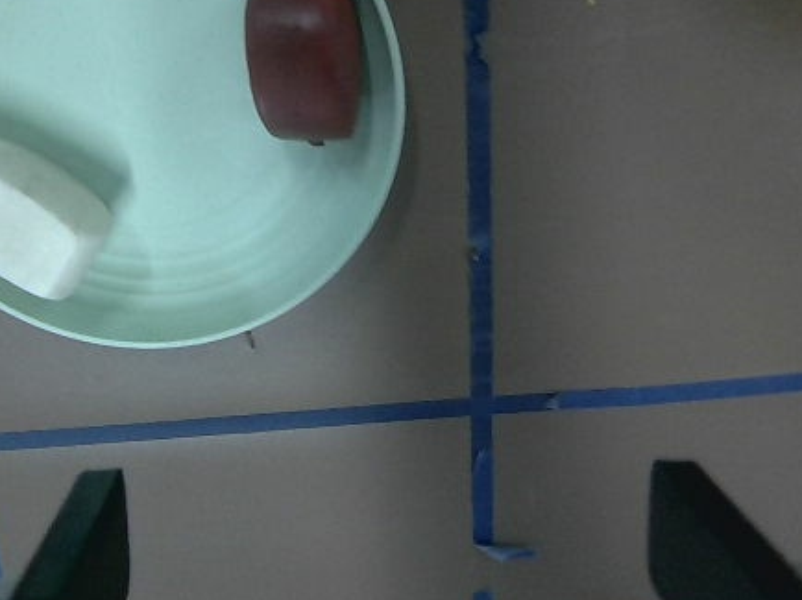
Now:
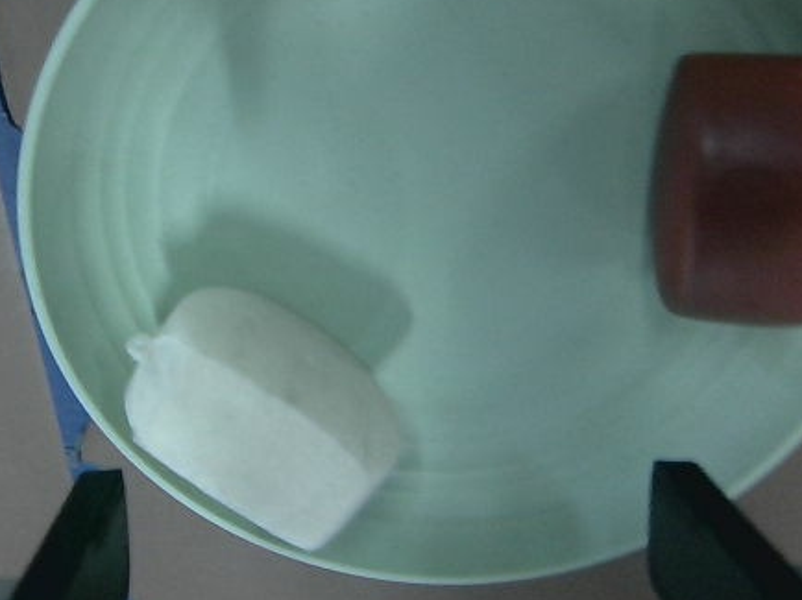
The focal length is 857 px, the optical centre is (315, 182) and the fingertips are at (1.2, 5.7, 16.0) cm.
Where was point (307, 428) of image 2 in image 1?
[36, 209]
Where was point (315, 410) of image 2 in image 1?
[42, 199]
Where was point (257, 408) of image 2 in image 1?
[5, 199]
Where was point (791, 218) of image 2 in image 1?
[307, 61]
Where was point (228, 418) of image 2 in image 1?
out of view
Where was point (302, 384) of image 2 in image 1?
[35, 185]
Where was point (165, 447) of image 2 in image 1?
out of view
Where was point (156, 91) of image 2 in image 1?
out of view
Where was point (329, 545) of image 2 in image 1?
[63, 295]
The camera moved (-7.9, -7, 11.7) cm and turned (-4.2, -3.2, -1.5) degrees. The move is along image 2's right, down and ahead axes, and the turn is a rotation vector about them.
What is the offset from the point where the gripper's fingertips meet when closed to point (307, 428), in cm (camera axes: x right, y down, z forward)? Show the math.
Same point in image 1: (36, 209)
Lens distortion: small
Without the rotation = (36, 209) rotated by (4.2, 3.2, 1.5) degrees = (88, 140)
Shift in y = 140 − 428 = -288 px
Pixels from centre = 140 − 182 = -42 px
Depth = (focal length × move down − pixels from centre × move ahead) ÷ shift = (857 × (-7) − (-42) × 11.7) ÷ (-288) = (-5999 − (-491.4)) ÷ (-288) = -5507.6 ÷ (-288) = 19.1 cm
Right of the camera = (x − centre x) × depth ÷ focal length = (307 − 315) × 19.1 ÷ 857 = -0.2 cm
Down from the camera = (y − centre y) × depth ÷ focal length = (428 − 182) × 19.1 ÷ 857 = 5.5 cm
From the fingertips = (right, down, depth) − fingertips = (-0.2, 5.5, 19.1) − (1.2, 5.7, 16.0) = (-1.4, -0.2, 3.1) cm
Would closing now pinch that exact spot? no
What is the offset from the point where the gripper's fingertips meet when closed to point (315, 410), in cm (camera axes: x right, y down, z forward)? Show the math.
Same point in image 1: (42, 199)
Lens distortion: small
Without the rotation = (42, 199) rotated by (4.2, 3.2, 1.5) degrees = (94, 130)
Shift in y = 130 − 410 = -280 px
Pixels from centre = 130 − 182 = -52 px
Depth = (focal length × move down − pixels from centre × move ahead) ÷ shift = (857 × (-7) − (-52) × 11.7) ÷ (-280) = (-5999 − (-608.4)) ÷ (-280) = -5390.6 ÷ (-280) = 19.3 cm
Right of the camera = (x − centre x) × depth ÷ focal length = (315 − 315) × 19.3 ÷ 857 = 0.0 cm
Down from the camera = (y − centre y) × depth ÷ focal length = (410 − 182) × 19.3 ÷ 857 = 5.1 cm
From the fingertips = (right, down, depth) − fingertips = (0.0, 5.1, 19.3) − (1.2, 5.7, 16.0) = (-1.2, -0.6, 3.3) cm
Would closing now pinch that exact spot? no
